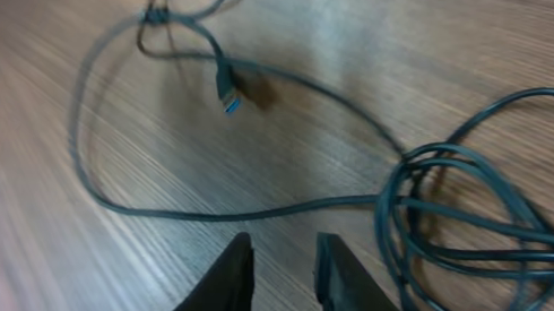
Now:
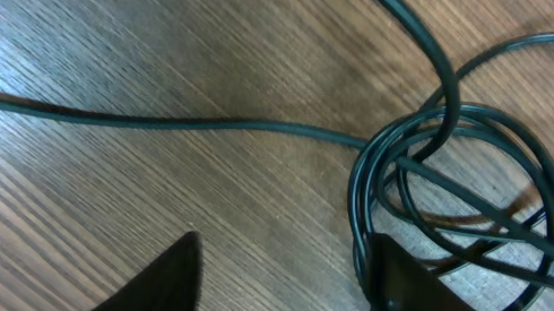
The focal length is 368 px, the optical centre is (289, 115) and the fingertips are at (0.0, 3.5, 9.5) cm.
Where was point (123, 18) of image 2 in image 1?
[240, 157]
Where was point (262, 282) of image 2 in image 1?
out of view
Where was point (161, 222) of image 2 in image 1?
[262, 292]
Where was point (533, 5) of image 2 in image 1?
[493, 82]
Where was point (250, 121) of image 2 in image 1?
[311, 202]
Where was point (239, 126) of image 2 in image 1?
[304, 207]
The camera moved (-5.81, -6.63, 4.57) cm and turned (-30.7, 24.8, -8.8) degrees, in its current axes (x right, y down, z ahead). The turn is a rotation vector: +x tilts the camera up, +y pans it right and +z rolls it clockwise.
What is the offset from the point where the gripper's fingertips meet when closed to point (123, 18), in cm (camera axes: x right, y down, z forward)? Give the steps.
In image 1: (240, 157)
Lens distortion: small
Without the rotation = (240, 157) rotated by (30.7, -24.8, 8.8) degrees = (46, -92)
Shift in y = -92 - 18 = -110 px
Pixels from centre = -92 - 115 = -207 px
Depth = (focal length * move down - pixels from centre * move ahead) / shift = (368 * (-6.63) - (-207) * 4.57) / (-110) = (-2439.84 - (-945.99)) / (-110) = -1493.85 / (-110) = 13.6 cm
Right of the camera = (x - centre x) * depth / focal length = (123 - 289) * 13.6 / 368 = -6.1 cm
Down from the camera = (y - centre y) * depth / focal length = (18 - 115) * 13.6 / 368 = -3.6 cm
Offset = (right, down, depth) - fingertips = (-6.1, -3.6, 13.6) - (0.0, 3.5, 9.5) = (-6.1, -7.1, 4.1) cm
If I closed now, would that point be between the fingertips? no
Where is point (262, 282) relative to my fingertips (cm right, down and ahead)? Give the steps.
In image 1: out of view, so can't triangulate
Depth: about 15.4 cm
Right of the camera = (x - centre x) * depth / focal length = (262 - 289) * 15.4 / 368 = -1.1 cm
Down from the camera = (y - centre y) * depth / focal length = (282 - 115) * 15.4 / 368 = 7.0 cm
Offset = (right, down, depth) - fingertips = (-1.1, 7.0, 15.4) - (0.0, 3.5, 9.5) = (-1.1, 3.5, 5.9) cm
If I closed now, would that point be between the fingertips? no
